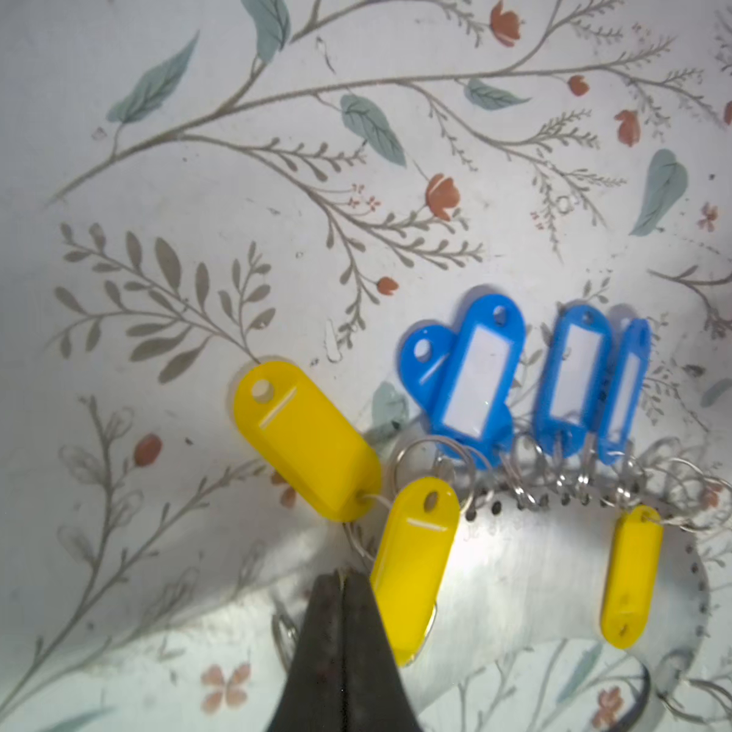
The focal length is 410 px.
1. After turning the image a quarter turn clockwise, would the glossy yellow tag seen at (292, 425) sit above or below the yellow key seen at (426, 509)?
above
2. Using only one horizontal arrow key, which one, right or left, walks a crosshair from the glossy yellow tag seen at (292, 425) onto the yellow key seen at (426, 509)?
right
